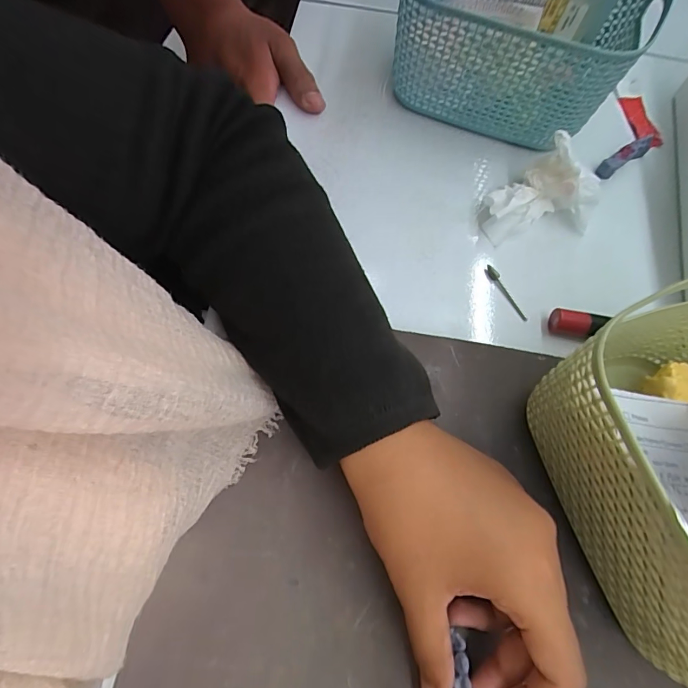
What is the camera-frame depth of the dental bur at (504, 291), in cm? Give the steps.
Edges: (487, 264), (525, 322)
Actual size across the view ≈ 4.6 cm
Apparent size = √((525 − 487)² + (322 − 264)²) = 69 px
Focal length ≈ 410 px
Depth = focal length × actual size / apparent size = 410 × 4.6 / 69 = 27.3 cm
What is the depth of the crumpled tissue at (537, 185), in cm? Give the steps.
Edges: (494, 246), (583, 166)
Actual size across the view ≈ 8.2 cm
Apparent size = √((583 − 494)² + (246 − 166)²) = 120 px
Depth = focal length × actual size / apparent size = 410 × 8.2 / 120 = 28.0 cm
